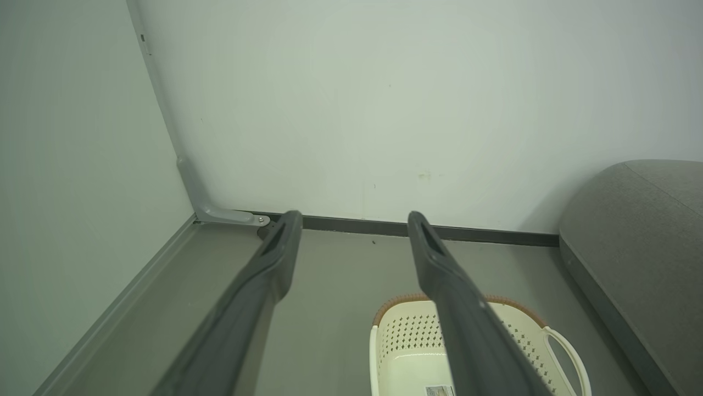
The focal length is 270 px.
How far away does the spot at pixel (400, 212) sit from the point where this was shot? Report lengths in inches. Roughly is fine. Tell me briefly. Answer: The z-distance from the camera to the spot at pixel (400, 212) is 30 inches.
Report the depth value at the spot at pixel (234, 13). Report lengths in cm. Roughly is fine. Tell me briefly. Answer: The spot at pixel (234, 13) has a depth from the camera of 51 centimetres.
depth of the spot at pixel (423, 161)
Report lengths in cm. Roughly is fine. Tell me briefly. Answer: The spot at pixel (423, 161) has a depth from the camera of 66 centimetres.
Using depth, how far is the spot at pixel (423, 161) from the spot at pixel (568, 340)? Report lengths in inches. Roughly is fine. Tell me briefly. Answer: The spot at pixel (423, 161) and the spot at pixel (568, 340) are 20 inches apart.
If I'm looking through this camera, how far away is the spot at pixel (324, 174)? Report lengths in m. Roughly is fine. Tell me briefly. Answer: The camera sees the spot at pixel (324, 174) at a depth of 0.71 metres.
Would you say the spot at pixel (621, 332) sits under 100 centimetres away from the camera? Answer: Yes.
